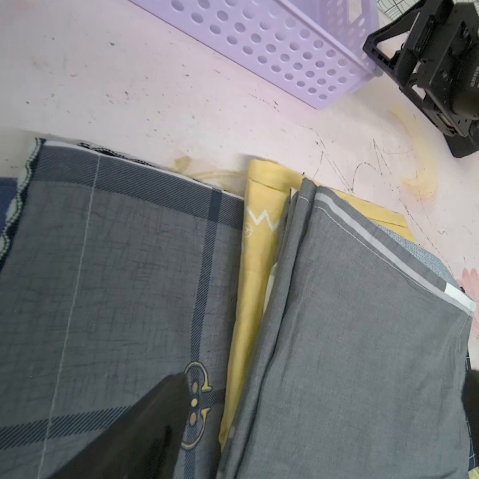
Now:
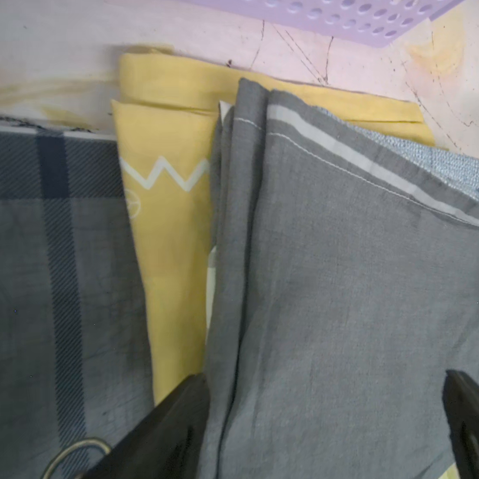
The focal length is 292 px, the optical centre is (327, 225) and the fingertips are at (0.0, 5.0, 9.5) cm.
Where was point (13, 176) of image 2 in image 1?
[199, 206]
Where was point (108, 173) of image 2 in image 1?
[235, 214]
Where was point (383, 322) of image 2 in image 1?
[367, 347]
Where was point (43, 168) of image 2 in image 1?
[210, 205]
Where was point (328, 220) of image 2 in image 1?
[338, 264]
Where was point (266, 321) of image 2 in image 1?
[297, 310]
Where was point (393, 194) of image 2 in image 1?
[383, 260]
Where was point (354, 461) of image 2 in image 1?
[340, 446]
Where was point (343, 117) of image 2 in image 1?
[357, 208]
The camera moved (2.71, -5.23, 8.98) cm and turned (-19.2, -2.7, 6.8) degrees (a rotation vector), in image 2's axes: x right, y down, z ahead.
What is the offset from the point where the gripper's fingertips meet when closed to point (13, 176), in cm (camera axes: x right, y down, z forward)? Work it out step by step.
In image 1: (199, 206)
Lens distortion: small
With the camera's turn undone = (199, 206) rotated by (19.2, 2.7, -6.8) degrees = (199, 119)
Parallax in x = 199 - 13 = 186 px
Pixels from centre = 199 - 327 = -128 px
Depth = (focal length * move right - pixels from centre * move ahead) / parallax = (292 * 2.71 - (-128) * 8.98) / 186 = (791.32 - (-1149.44)) / 186 = 1940.76 / 186 = 10.4 cm
Right of the camera = (x - centre x) * depth / focal length = (13 - 327) * 10.4 / 292 = -11.2 cm
Down from the camera = (y - centre y) * depth / focal length = (176 - 225) * 10.4 / 292 = -1.7 cm
From the fingertips = (right, down, depth) - fingertips = (-11.2, -1.7, 10.4) - (0.0, 5.0, 9.5) = (-11.2, -6.7, 0.9) cm
Is that point where the fingertips would close? no
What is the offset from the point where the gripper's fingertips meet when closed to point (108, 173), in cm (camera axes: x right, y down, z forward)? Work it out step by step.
In image 1: (235, 214)
Lens distortion: small
With the camera's turn undone = (235, 214) rotated by (19.2, 2.7, -6.8) degrees = (238, 123)
Parallax in x = 238 - 108 = 130 px
Pixels from centre = 238 - 327 = -89 px
Depth = (focal length * move right - pixels from centre * move ahead) / parallax = (292 * 2.71 - (-89) * 8.98) / 130 = (791.32 - (-799.22)) / 130 = 1590.54 / 130 = 12.2 cm
Right of the camera ~ -9.2 cm
Down from the camera ~ -2.0 cm
From the fingertips = (right, down, depth) - fingertips = (-9.2, -2.0, 12.2) - (0.0, 5.0, 9.5) = (-9.2, -7.0, 2.7) cm
Is that point where the fingertips would close? no
